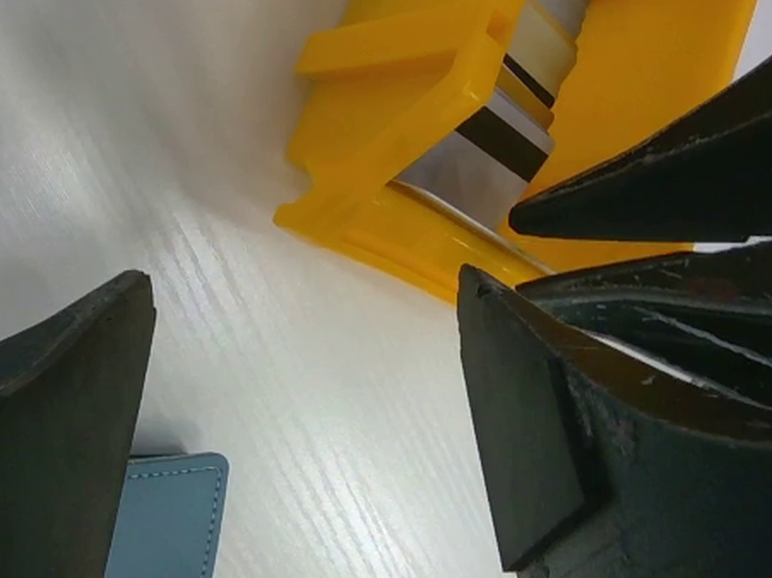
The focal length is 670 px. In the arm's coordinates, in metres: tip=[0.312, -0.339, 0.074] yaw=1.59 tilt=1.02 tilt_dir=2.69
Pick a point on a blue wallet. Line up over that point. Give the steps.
Blue wallet: at (165, 537)
Where the gripper would land: (189, 265)
Error right in the picture ≈ -0.013 m
Error up in the picture ≈ -0.073 m
Picture right, in the arm's axes = (cos(yaw), sin(yaw)) = (cos(1.59), sin(1.59)) = (-0.019, 1.000)
Picture up, in the arm's axes = (-sin(yaw), cos(yaw)) = (-1.000, -0.019)
Move = error right × picture right + error up × picture up = -0.013 × (-0.019, 1.000) + (-0.073) × (-1.000, -0.019) = (0.073, -0.012) m
Goal = tip + move = (0.312, -0.339) + (0.073, -0.012) = (0.385, -0.351) m
Length of the move = √(0.073² + (-0.012)²) = 0.074 m
Already lined up (within 0.02 m)? 0.074 ≥ 0.02, so no
